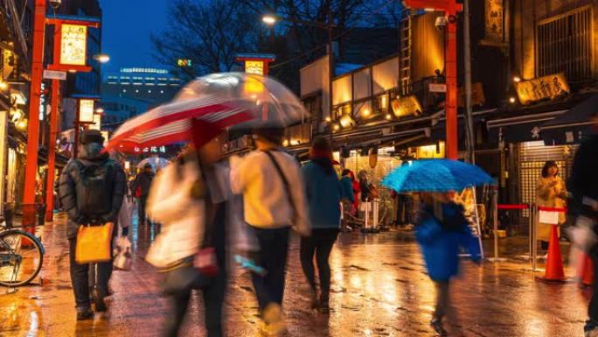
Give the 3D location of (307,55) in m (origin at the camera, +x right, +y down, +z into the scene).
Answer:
(0.51, -6.91, 40.03)

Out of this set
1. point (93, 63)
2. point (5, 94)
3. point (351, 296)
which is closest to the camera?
point (351, 296)

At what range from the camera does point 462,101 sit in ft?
64.5

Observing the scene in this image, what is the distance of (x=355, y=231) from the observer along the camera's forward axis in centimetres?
1997

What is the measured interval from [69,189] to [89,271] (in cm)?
153

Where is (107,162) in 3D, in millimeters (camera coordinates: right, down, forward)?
(-2170, -69, 7391)

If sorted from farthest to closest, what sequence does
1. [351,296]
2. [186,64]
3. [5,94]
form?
[186,64], [5,94], [351,296]

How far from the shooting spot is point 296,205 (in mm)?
5703

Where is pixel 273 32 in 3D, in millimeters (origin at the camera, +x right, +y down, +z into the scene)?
(-1757, -9233, 44531)

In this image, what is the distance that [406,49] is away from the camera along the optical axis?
23.3 meters

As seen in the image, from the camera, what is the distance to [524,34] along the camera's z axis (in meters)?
18.2

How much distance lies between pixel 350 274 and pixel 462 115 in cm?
1068

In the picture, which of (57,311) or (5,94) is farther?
(5,94)

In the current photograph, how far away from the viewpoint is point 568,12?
54.6 ft

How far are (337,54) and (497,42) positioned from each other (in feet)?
56.6

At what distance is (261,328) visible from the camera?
259 inches

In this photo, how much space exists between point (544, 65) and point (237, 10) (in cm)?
2749

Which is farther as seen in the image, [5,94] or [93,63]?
[93,63]

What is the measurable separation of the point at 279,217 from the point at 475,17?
1611 cm

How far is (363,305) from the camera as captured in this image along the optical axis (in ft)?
25.8

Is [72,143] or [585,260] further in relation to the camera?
[72,143]

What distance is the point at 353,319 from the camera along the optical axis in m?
7.11

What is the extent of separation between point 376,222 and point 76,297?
44.9 ft
